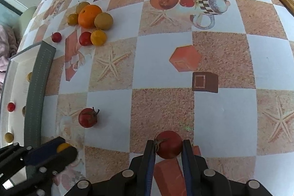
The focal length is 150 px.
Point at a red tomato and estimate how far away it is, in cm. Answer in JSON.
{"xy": [169, 145], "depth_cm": 11.1}
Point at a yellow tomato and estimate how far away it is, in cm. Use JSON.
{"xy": [62, 147], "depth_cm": 13.0}
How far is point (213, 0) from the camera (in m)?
0.151
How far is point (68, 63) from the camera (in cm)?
18.2
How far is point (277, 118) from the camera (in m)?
0.121
